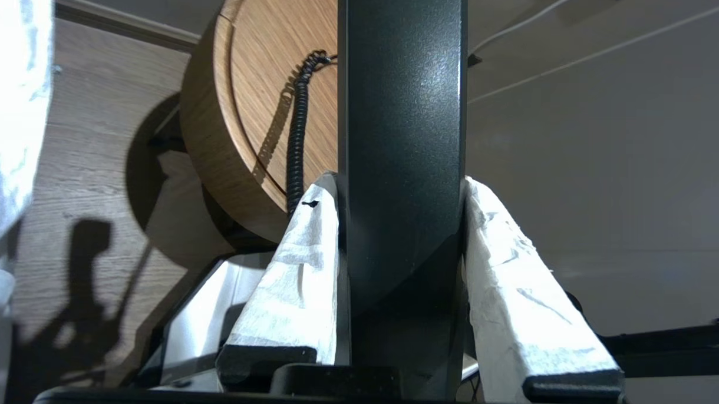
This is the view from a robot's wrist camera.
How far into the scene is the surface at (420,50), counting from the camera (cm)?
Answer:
8.9 cm
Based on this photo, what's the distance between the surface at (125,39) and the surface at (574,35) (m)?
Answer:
1.059 m
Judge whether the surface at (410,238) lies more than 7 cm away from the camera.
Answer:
yes
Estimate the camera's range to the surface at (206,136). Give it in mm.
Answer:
436 mm
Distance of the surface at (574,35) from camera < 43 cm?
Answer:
no
